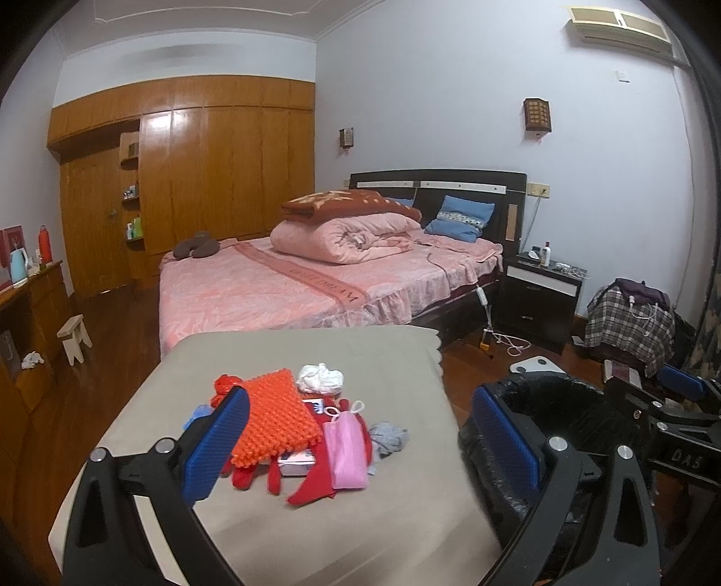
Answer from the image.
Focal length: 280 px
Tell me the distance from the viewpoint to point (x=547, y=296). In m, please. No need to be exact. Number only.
1.3
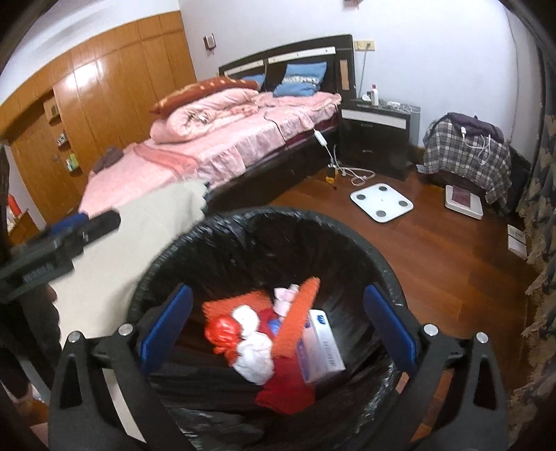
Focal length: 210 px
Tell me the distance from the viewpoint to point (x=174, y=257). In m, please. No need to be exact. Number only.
0.3
